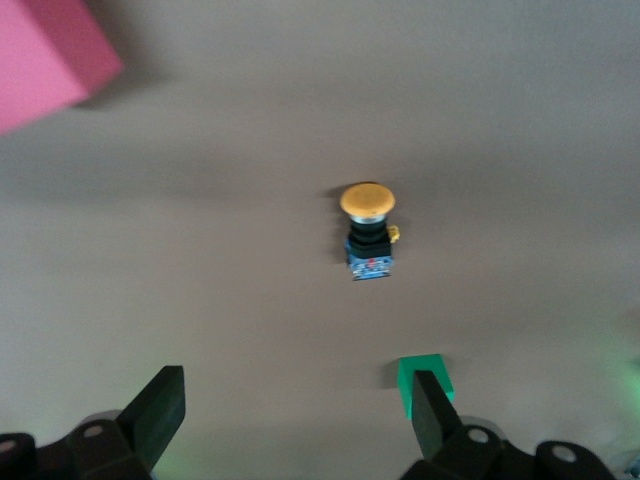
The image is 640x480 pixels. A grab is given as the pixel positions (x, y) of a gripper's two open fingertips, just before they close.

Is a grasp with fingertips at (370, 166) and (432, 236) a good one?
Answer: No

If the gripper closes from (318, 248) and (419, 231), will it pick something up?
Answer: Yes

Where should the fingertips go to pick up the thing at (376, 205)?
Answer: [[332, 231], [408, 221]]

